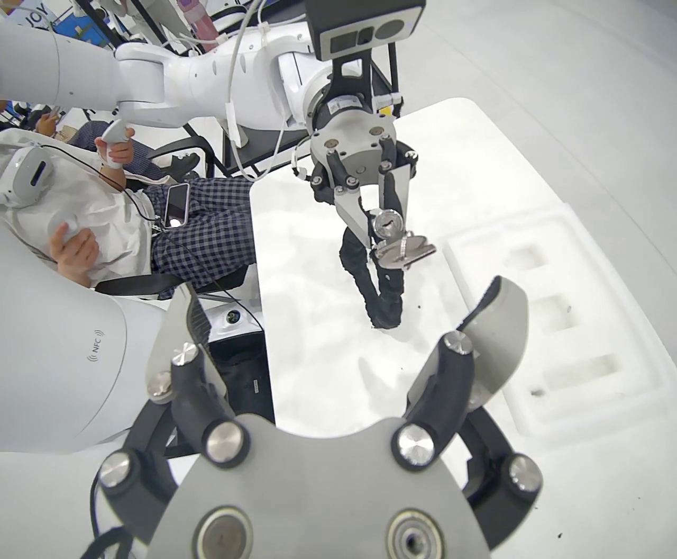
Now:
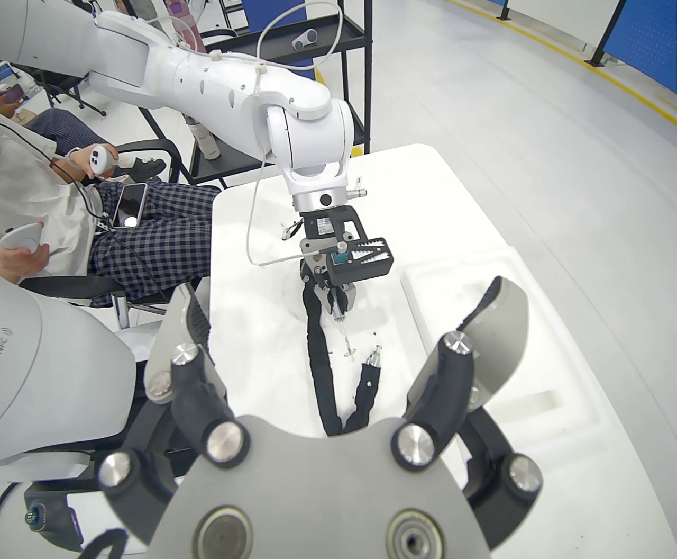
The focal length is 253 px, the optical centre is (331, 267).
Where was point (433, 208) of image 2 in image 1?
[474, 169]
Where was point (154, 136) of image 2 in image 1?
[187, 135]
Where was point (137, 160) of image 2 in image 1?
[174, 157]
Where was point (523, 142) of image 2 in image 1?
[574, 76]
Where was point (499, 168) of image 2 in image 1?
[548, 109]
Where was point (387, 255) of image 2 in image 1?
moved
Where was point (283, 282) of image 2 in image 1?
[328, 262]
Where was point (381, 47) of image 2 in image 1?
out of view
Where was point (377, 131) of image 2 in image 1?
[407, 89]
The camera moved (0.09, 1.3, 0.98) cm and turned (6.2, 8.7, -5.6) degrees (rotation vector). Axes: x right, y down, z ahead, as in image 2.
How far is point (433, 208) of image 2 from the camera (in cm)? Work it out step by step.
Same point in image 1: (474, 169)
Lens distortion: small
With the camera's turn undone = (474, 169) rotated by (-6.2, -8.7, 5.6) degrees = (430, 216)
Parallax in y = 216 - 208 = 8 px, too small to triangulate
Depth by eye ≈ 55.5 cm
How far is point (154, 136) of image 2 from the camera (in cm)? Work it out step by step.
Same point in image 1: (187, 135)
Lens distortion: small
With the camera's turn undone = (187, 135) rotated by (-6.2, -8.7, 5.6) degrees = (155, 142)
Parallax in y = 142 - 136 = 6 px, too small to triangulate
Depth by eye ≈ 207.7 cm
